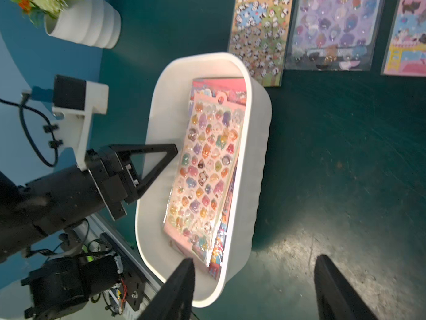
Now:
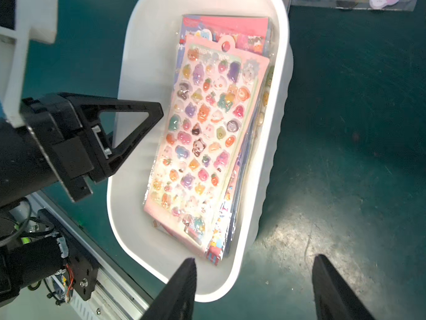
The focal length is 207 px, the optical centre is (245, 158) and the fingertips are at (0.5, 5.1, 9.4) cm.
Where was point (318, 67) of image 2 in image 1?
[307, 113]
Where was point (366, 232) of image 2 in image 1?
[355, 243]
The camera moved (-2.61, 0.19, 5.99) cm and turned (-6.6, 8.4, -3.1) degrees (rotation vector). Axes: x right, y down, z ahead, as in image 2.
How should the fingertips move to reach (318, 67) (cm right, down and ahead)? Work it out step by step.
Match in image 1: (307, 113)
Lens distortion: small
Without the rotation = (307, 113) rotated by (6.6, -8.4, 3.1) degrees = (279, 92)
Parallax in x = 279 - 318 = -39 px
Pixels from centre = 279 - 245 = 34 px
Depth = (focal length * move right - pixels from centre * move ahead) / parallax = (207 * (-2.61) - 34 * 5.99) / (-39) = (-540.27 - 203.66) / (-39) = -743.93 / (-39) = 19.1 cm
Right of the camera: about 6.7 cm
Down from the camera: about -7.8 cm
From the fingertips = (right, down, depth) - fingertips = (6.7, -7.8, 19.1) - (0.5, 5.1, 9.4) = (6.2, -12.9, 9.7) cm
Between the fingers? no
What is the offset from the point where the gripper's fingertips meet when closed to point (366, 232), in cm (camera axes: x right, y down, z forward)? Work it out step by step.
Match in image 1: (355, 243)
Lens distortion: small
Without the rotation = (355, 243) rotated by (6.6, -8.4, 3.1) degrees = (312, 217)
Parallax in x = 312 - 366 = -54 px
Pixels from centre = 312 - 245 = 67 px
Depth = (focal length * move right - pixels from centre * move ahead) / parallax = (207 * (-2.61) - 67 * 5.99) / (-54) = (-540.27 - 401.33) / (-54) = -941.6 / (-54) = 17.4 cm
Right of the camera: about 10.2 cm
Down from the camera: about 5.9 cm
From the fingertips = (right, down, depth) - fingertips = (10.2, 5.9, 17.4) - (0.5, 5.1, 9.4) = (9.7, 0.8, 8.0) cm
Between the fingers? no
